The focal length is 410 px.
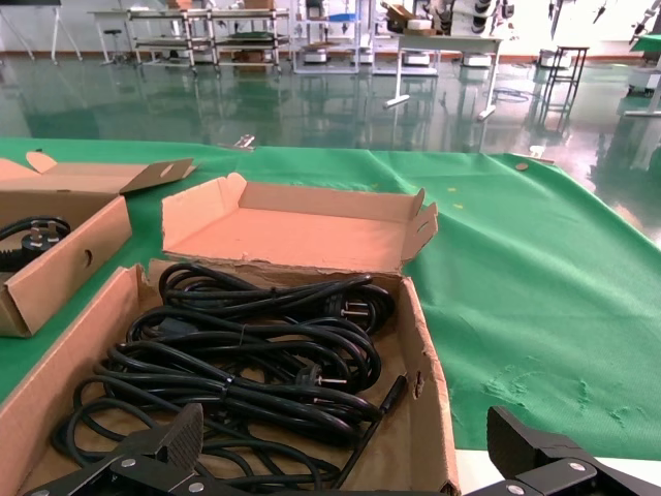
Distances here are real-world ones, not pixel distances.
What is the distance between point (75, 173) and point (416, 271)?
57.9cm

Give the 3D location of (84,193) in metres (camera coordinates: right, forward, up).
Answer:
(-0.291, 0.469, 0.066)

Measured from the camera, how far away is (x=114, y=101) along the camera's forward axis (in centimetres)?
427.8

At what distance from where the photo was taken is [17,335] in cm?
33.8

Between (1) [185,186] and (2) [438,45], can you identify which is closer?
(1) [185,186]

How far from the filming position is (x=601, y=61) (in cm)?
532.1

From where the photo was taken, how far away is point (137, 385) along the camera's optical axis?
269 mm

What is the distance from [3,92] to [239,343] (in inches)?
229.66

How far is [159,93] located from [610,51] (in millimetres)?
5552

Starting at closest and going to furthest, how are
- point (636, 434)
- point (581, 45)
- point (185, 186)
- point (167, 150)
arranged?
point (636, 434), point (185, 186), point (167, 150), point (581, 45)

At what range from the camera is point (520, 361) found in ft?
1.05

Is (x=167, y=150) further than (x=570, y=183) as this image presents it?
Yes

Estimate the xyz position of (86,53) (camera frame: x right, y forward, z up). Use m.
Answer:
(-3.494, 5.671, 2.789)

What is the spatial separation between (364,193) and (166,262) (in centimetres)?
25.9

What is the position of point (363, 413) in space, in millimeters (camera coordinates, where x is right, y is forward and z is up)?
(19, 250, -101)

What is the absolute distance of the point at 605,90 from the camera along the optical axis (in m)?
4.44

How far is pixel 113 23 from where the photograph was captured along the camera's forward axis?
5427 mm

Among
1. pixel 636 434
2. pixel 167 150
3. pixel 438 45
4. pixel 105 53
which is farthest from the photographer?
pixel 105 53

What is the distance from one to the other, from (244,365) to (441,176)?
464mm

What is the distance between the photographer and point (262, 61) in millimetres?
5637

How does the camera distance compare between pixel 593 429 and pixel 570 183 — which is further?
pixel 570 183

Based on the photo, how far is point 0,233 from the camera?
15.86 inches

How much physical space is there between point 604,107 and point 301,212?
4.56m
